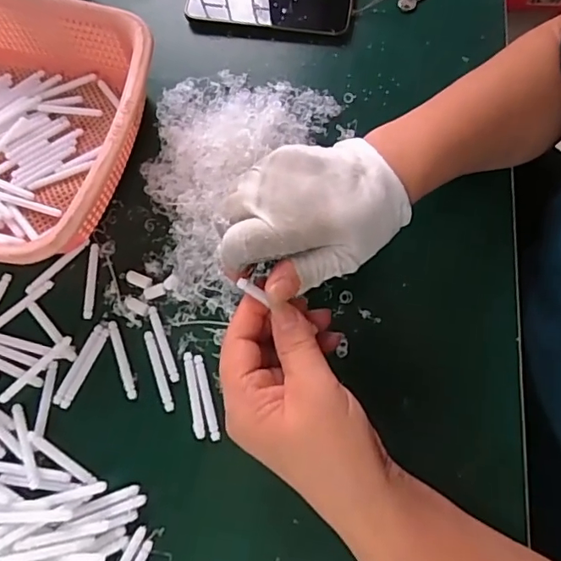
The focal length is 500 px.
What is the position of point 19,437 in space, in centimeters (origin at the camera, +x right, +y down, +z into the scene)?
(-17.9, 10.3, 39.3)

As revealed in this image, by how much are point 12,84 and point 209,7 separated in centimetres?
19.6

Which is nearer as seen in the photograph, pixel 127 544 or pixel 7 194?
pixel 127 544

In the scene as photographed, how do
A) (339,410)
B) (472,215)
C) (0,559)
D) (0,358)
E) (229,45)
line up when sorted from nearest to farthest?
1. (339,410)
2. (0,559)
3. (0,358)
4. (229,45)
5. (472,215)

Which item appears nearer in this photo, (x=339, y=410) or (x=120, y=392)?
(x=339, y=410)

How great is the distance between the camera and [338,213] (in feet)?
0.98

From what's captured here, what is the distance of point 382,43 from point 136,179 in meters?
0.26

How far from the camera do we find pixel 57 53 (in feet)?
1.45

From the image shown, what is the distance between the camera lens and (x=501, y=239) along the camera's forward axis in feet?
1.66

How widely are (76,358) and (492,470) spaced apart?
39.3 cm

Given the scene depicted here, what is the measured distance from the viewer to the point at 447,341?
53.8 centimetres

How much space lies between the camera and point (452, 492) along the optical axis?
1.676 ft

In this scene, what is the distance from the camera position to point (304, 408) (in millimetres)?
278

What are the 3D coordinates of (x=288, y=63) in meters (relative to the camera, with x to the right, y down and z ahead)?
(0.007, -0.205, 0.441)

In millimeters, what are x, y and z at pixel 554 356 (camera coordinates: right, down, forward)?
(181, 48, 328)

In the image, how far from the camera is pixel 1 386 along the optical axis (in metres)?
0.40

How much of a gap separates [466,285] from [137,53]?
392 millimetres

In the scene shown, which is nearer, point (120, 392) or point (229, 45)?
point (120, 392)

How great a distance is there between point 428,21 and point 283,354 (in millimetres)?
356

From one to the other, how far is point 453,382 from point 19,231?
0.43 metres

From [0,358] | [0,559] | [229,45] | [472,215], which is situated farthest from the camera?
[472,215]

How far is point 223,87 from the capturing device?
43.9 centimetres

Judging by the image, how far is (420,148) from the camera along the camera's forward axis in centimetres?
32.4
